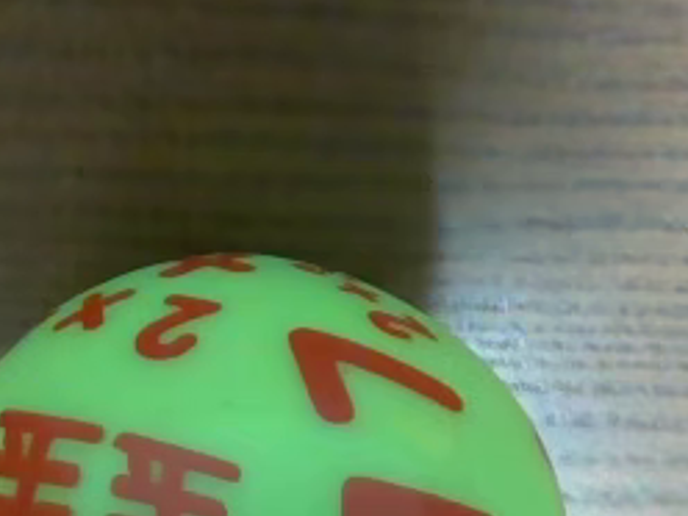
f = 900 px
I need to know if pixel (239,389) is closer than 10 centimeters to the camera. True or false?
True.
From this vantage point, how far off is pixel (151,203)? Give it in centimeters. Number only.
11.1
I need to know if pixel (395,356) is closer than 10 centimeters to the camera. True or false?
True.
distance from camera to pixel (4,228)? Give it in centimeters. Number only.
10.9
